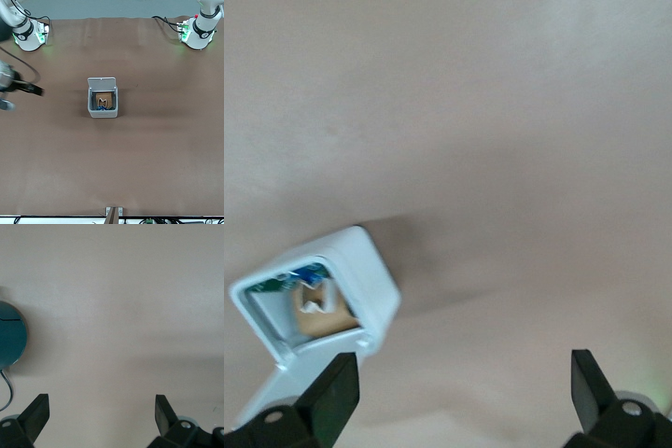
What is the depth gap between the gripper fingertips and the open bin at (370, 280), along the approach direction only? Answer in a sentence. That'd be 31.5 centimetres.
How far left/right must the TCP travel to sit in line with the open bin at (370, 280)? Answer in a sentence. It's 14.5 centimetres left.
